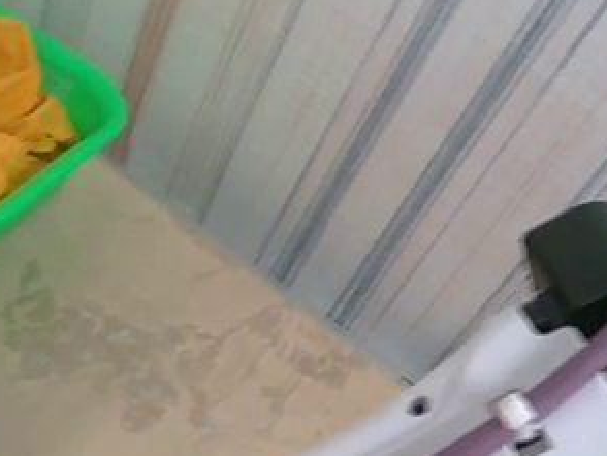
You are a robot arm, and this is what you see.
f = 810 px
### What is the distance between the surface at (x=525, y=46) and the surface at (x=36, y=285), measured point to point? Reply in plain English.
My estimate is 42.8 cm.

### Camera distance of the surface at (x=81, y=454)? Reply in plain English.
Looks like 54.9 cm.

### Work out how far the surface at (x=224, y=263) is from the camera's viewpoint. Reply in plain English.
75.4 cm or so.

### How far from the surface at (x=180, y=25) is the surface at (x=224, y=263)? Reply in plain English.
My estimate is 22.4 cm.

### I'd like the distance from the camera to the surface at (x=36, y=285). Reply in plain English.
Its depth is about 64.2 cm.

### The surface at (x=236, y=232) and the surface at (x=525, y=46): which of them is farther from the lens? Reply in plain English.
It would be the surface at (x=236, y=232).

